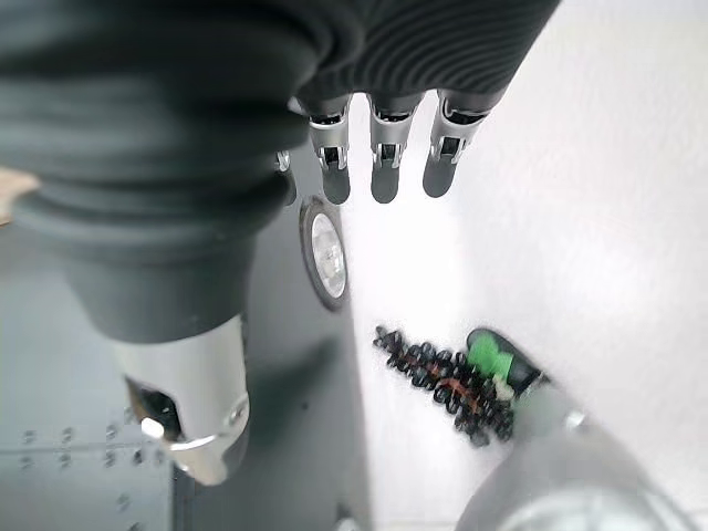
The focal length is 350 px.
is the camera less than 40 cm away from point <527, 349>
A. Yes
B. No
B. No
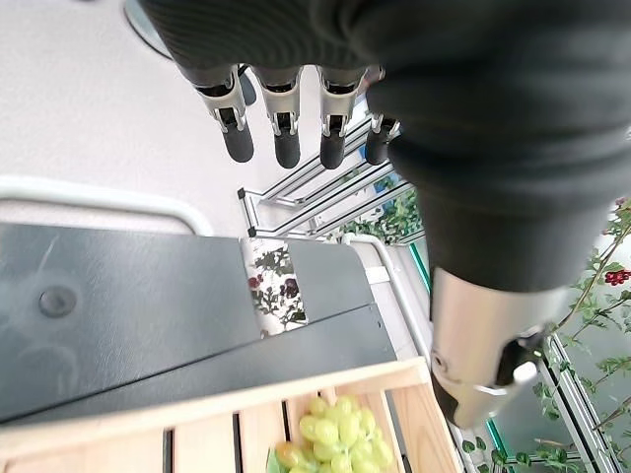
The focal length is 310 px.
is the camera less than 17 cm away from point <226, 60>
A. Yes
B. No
A. Yes
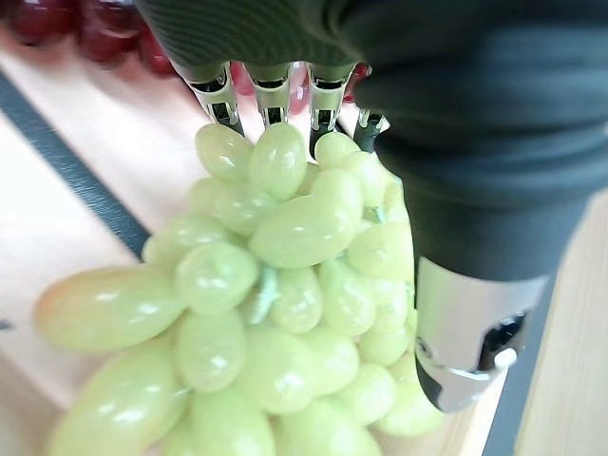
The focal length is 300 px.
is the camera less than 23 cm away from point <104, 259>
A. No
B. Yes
B. Yes
